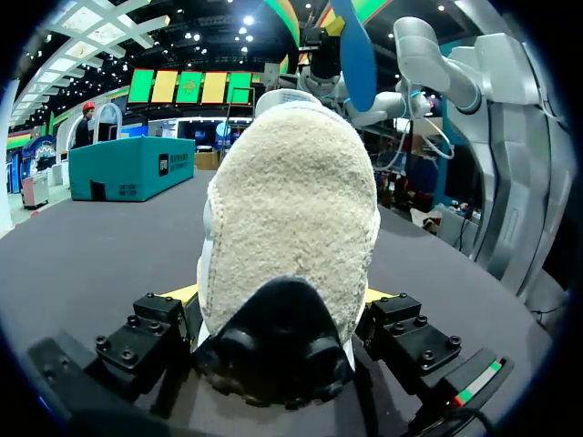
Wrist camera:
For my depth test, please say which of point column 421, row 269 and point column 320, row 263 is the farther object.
That would be point column 421, row 269.

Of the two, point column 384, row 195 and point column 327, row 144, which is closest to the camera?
I'd say point column 327, row 144.

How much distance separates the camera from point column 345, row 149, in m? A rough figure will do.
Maybe 0.08 m.

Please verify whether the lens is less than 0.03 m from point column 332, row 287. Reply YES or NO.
NO

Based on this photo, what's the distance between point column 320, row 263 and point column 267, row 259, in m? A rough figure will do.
Just about 0.02 m.

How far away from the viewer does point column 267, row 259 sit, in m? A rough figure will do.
That's 0.07 m.

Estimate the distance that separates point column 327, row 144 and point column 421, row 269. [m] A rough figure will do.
It's about 0.22 m.

